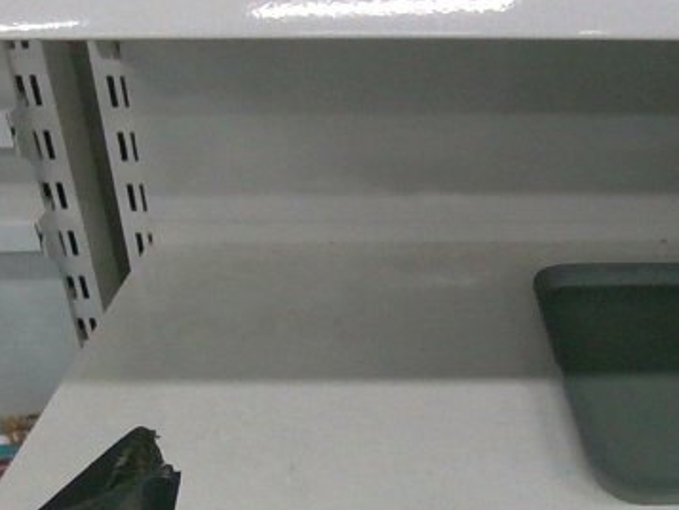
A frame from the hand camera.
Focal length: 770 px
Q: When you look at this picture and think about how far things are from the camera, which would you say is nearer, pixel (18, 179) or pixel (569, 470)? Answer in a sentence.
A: Pixel (569, 470) sits closer.
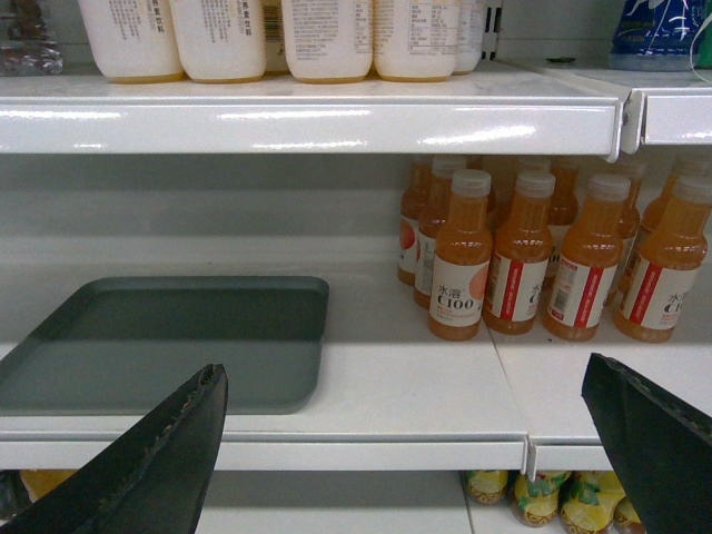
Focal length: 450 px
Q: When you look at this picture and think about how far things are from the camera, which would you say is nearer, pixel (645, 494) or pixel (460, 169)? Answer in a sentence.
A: Pixel (645, 494) sits closer.
